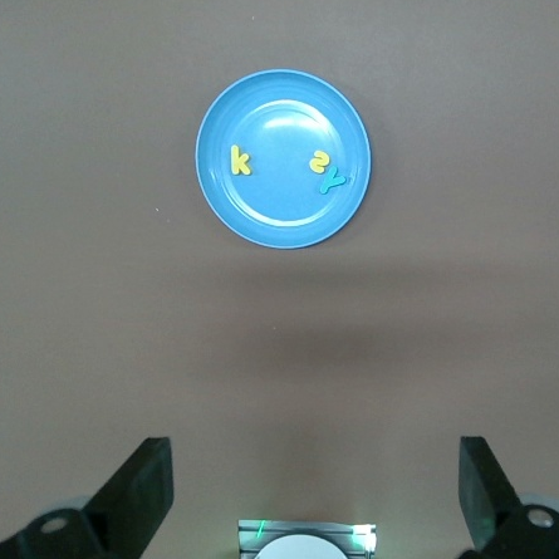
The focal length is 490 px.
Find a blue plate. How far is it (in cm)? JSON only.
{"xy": [282, 143], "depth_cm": 56.1}
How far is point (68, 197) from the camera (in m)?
0.586
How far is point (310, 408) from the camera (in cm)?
64.1
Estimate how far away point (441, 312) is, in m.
0.607
